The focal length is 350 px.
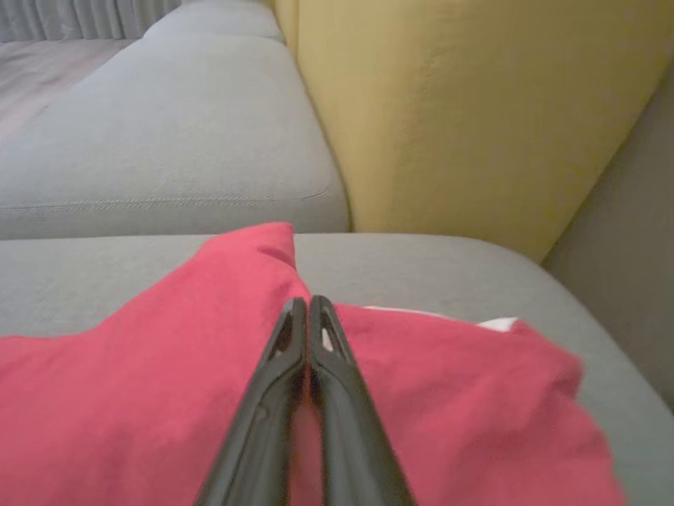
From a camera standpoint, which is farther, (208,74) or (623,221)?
(208,74)

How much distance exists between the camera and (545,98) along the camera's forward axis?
396 mm

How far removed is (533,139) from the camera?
16.70 inches

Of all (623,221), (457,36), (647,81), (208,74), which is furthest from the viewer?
(208,74)

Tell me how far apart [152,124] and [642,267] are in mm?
713

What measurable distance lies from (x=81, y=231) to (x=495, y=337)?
18.81 inches

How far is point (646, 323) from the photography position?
447 mm

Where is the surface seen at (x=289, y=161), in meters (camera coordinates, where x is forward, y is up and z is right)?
(0.524, 0.135, -0.072)

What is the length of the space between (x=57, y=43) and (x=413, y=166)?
3615 millimetres

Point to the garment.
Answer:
[134,366]

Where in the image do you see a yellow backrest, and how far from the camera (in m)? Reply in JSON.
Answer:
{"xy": [471, 105], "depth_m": 0.388}

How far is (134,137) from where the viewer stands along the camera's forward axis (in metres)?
0.503

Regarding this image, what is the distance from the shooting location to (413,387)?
167 mm

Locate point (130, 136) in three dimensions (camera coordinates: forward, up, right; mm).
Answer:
(502, 175, -308)

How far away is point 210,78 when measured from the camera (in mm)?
755

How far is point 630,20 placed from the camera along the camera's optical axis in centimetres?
36.1

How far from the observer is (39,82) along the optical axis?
72.74 inches

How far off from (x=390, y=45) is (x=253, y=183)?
0.753 feet

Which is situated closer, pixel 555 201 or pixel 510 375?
pixel 510 375
